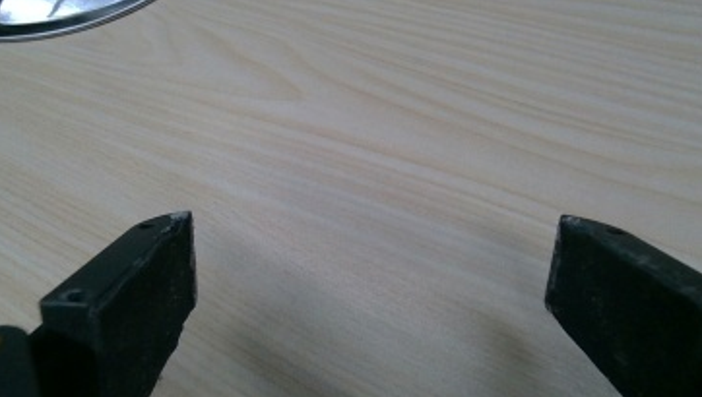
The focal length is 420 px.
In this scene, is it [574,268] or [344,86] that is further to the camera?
[344,86]

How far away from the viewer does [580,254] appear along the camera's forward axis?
3.21 inches

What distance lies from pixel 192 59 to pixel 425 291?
0.445 ft

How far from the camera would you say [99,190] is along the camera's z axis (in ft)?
0.451

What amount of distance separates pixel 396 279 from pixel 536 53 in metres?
0.122

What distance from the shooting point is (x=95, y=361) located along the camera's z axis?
5.7cm

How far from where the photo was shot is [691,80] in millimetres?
172

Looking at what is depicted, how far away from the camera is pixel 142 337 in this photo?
68 millimetres

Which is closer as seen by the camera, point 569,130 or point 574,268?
point 574,268

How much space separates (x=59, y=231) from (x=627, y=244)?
15.0 cm

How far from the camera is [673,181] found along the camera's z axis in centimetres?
14.5

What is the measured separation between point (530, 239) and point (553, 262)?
4.4 centimetres

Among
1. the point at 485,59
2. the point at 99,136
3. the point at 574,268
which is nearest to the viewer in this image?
the point at 574,268

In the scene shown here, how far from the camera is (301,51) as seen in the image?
180mm

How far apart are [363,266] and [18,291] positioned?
3.98 inches

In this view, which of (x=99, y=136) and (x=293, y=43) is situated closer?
(x=99, y=136)

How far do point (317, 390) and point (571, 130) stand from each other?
0.412 ft

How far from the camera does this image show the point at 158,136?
5.97 inches

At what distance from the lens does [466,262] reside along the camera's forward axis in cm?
12.6

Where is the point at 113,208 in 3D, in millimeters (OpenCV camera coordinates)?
(-78, 3, 134)

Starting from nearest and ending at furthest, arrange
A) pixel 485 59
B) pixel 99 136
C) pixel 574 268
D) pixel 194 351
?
pixel 574 268
pixel 194 351
pixel 99 136
pixel 485 59

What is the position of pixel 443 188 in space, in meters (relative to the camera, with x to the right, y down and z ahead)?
(0.030, -0.003, 0.141)

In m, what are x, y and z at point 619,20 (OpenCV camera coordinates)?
(0.120, -0.080, 0.194)
